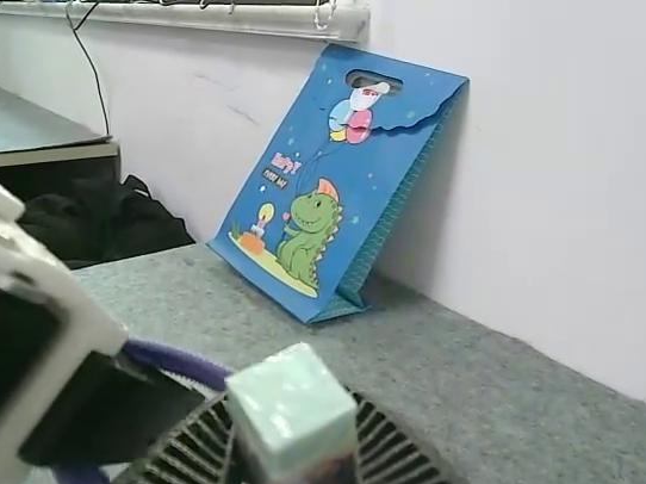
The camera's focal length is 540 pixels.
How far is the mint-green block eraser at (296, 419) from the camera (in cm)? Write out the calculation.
Actual span ≈ 2.3 cm
Endpoints: (267, 359), (317, 463)
Apparent span = √((317 - 267)² + (463 - 359)²) = 115 px
Distance = focal length × actual span / apparent span = 540 × 2.3 / 115 = 10.8 cm
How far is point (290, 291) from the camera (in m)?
0.519
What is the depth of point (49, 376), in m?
0.135
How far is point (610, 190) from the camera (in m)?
0.411
